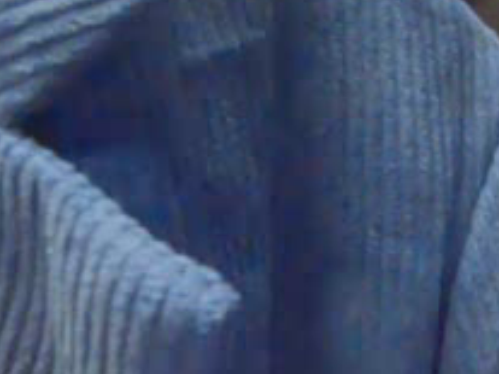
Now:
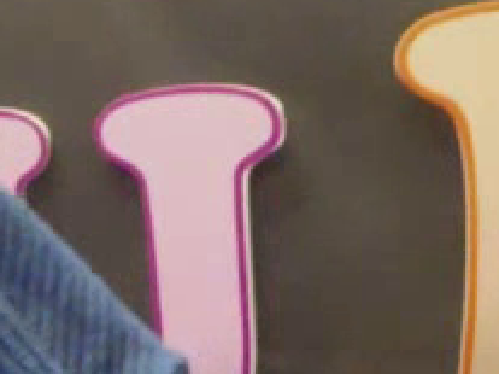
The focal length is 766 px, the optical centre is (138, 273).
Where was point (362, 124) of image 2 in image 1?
out of view
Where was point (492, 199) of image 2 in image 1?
out of view
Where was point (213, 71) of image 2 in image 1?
out of view
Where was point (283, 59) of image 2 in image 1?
out of view
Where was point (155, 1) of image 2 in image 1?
out of view
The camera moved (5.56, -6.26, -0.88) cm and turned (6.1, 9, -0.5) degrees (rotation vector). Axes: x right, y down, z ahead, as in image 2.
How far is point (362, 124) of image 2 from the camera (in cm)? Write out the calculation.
In image 1: out of view, so can't triangulate
Depth ≈ 41.8 cm
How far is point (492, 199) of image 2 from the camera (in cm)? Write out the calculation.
In image 1: out of view, so can't triangulate
Depth ≈ 37.7 cm
